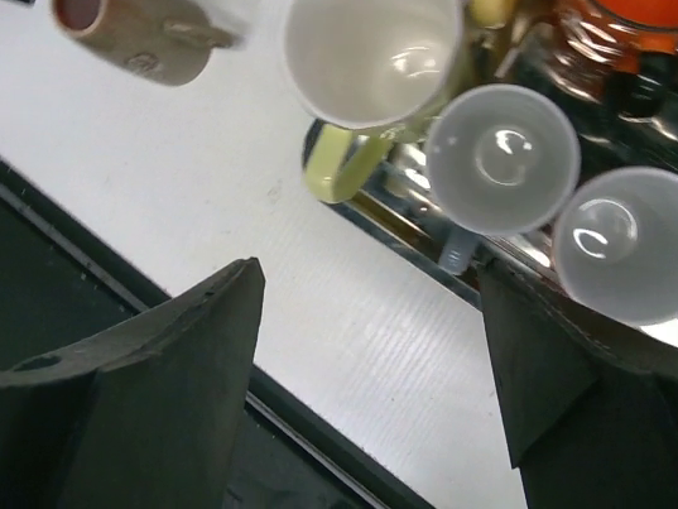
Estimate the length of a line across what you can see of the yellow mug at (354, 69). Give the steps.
Physical span: about 7.7 cm
Edge pixels: (291, 81), (464, 49)
Span in the image = sqrt((464 - 291)^2 + (81 - 49)^2) = 176 px
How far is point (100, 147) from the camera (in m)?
0.39
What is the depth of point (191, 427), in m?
0.10
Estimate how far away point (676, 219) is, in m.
0.22
